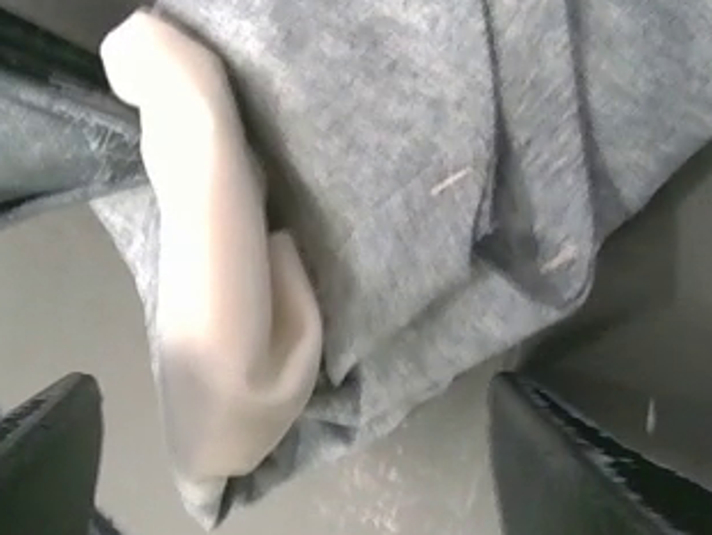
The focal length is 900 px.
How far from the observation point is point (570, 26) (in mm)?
117

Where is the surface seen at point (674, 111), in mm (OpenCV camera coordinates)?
(40, -20, 115)

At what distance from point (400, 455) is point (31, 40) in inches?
4.19

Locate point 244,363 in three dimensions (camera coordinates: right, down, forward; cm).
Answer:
(-1.7, 1.5, 14.1)

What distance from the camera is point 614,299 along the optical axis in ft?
0.444

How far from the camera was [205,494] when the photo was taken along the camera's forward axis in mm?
156

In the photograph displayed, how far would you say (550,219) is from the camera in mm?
125

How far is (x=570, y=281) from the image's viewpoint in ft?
0.412

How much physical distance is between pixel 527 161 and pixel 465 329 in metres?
0.028

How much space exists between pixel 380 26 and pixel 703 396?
71 mm

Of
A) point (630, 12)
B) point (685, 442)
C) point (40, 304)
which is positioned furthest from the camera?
point (40, 304)

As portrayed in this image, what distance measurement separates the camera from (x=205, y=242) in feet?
0.466

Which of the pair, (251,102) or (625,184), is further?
(251,102)

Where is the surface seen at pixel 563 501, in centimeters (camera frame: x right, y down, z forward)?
(2.5, 2.8, 10.8)

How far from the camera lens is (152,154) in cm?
15.5

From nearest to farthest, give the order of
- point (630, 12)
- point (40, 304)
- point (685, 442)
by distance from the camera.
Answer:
point (630, 12), point (685, 442), point (40, 304)

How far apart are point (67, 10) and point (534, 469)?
15.2 cm

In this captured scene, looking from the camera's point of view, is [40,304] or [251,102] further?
[40,304]

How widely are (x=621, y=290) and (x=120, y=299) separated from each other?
13.3 centimetres

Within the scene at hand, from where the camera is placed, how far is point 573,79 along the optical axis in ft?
0.384

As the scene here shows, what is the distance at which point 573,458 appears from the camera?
106 mm

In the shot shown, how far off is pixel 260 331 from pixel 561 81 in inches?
2.35

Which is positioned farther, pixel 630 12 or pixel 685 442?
pixel 685 442
